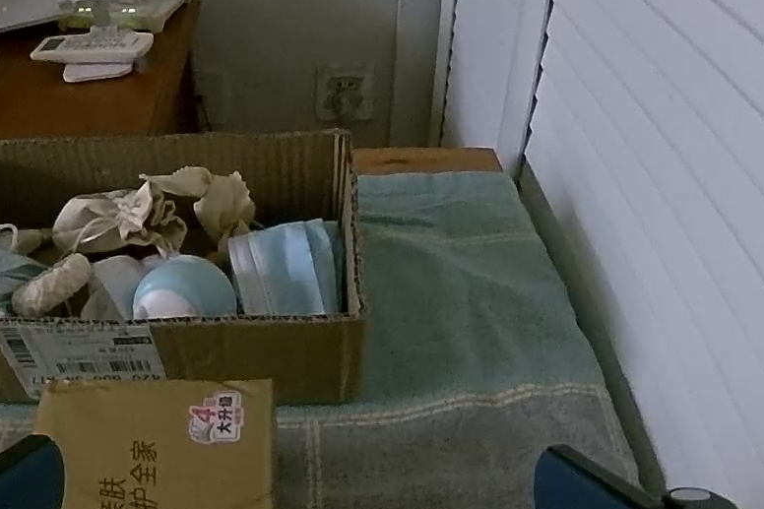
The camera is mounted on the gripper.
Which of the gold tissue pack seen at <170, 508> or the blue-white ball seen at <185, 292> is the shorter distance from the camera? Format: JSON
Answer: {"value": "gold tissue pack"}
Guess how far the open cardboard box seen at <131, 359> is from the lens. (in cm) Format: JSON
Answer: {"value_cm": 32.6}
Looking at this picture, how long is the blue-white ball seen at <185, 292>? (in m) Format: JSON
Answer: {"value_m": 0.044}
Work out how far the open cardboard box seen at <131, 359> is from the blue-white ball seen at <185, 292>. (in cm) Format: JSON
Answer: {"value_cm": 4.0}
